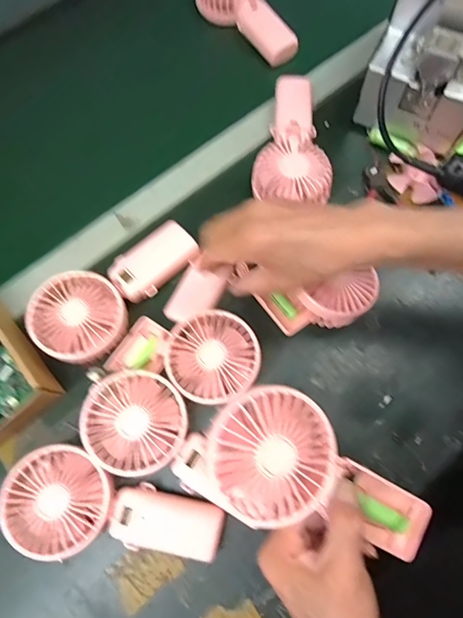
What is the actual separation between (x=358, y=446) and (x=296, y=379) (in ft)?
0.289

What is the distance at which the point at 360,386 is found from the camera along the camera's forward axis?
38.0 centimetres

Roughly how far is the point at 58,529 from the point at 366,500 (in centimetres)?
25.2

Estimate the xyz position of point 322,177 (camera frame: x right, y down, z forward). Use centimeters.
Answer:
(9.9, -14.1, 41.9)

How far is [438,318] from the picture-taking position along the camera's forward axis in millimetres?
421

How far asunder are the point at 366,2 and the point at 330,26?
173 mm

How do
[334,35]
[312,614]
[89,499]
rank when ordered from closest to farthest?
[312,614] → [89,499] → [334,35]

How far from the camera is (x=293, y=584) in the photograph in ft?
0.792

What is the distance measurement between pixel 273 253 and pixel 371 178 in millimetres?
253

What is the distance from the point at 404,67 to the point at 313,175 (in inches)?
5.71

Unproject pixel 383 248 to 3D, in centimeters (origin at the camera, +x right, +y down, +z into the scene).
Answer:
(11.1, -4.4, 27.7)

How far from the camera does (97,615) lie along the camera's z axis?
0.329m

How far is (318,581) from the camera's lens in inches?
9.29

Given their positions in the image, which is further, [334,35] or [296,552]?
[334,35]

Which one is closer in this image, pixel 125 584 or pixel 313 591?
pixel 313 591

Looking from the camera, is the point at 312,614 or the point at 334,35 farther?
the point at 334,35

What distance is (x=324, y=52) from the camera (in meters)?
1.620

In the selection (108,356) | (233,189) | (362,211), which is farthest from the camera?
(233,189)

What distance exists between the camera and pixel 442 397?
1.266 feet

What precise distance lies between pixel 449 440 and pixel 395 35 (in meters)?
0.426

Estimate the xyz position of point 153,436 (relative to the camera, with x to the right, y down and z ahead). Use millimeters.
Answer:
(-68, 112, 333)

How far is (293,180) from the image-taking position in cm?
41.8

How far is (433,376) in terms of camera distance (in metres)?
0.397
